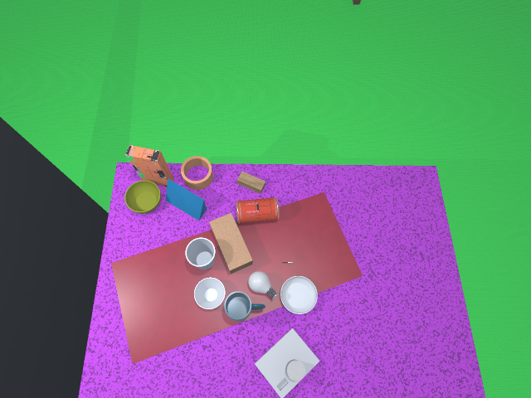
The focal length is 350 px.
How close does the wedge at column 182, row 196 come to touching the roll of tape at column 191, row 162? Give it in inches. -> 1.2 in
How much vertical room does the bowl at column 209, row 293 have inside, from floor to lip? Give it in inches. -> 1.5 in
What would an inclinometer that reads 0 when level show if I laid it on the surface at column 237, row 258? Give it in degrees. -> 0°
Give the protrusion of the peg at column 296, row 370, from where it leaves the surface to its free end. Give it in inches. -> 1.3 in
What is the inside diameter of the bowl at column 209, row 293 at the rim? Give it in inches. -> 3.1 in
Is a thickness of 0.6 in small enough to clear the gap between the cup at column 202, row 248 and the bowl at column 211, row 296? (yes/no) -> yes
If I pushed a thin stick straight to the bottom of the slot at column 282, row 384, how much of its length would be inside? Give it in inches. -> 0.4 in
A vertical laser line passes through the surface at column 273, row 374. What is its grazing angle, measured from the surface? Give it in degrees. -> 90°
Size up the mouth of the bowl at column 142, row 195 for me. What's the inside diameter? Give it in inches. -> 3.8 in
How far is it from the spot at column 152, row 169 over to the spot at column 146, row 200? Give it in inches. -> 4.8 in
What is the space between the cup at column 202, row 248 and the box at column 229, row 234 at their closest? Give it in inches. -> 0.7 in
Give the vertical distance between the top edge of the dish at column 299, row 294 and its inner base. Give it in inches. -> 0.7 in
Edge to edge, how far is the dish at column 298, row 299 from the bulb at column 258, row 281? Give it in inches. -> 0.3 in
